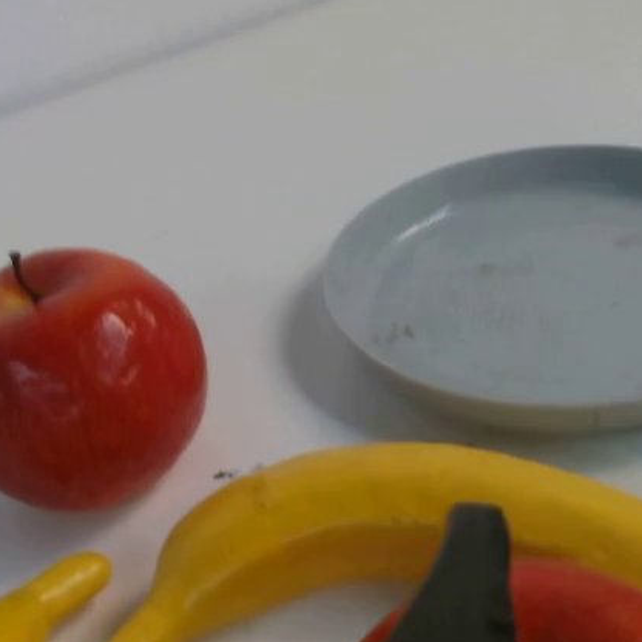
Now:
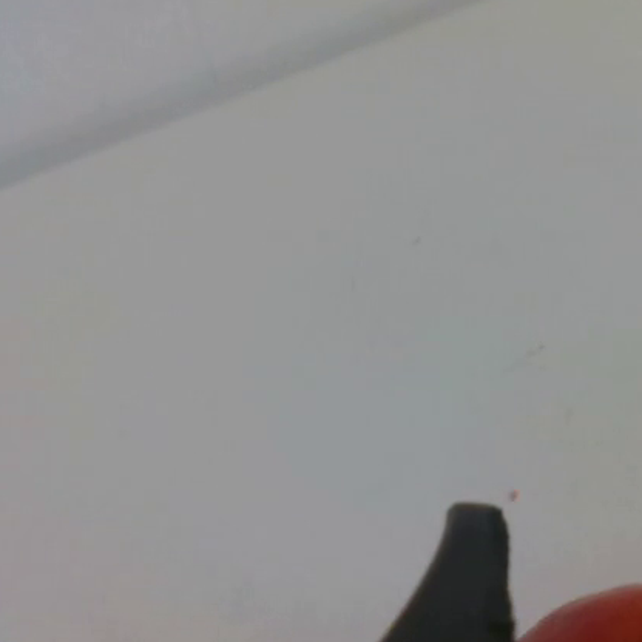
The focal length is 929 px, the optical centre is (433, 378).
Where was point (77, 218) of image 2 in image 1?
out of view
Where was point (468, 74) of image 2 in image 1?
[192, 82]
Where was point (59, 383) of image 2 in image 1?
out of view
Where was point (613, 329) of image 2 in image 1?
[223, 215]
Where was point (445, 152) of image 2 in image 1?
[155, 128]
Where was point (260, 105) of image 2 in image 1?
[35, 113]
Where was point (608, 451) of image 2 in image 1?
[189, 276]
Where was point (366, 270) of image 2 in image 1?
[71, 199]
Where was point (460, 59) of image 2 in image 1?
[190, 73]
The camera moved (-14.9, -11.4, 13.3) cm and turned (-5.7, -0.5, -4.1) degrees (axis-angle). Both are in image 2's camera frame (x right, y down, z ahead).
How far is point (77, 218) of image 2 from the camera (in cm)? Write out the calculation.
In image 1: out of view, so can't triangulate
Estimated depth ≈ 38.4 cm
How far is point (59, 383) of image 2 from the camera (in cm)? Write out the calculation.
In image 1: out of view, so can't triangulate
Estimated depth ≈ 31.2 cm
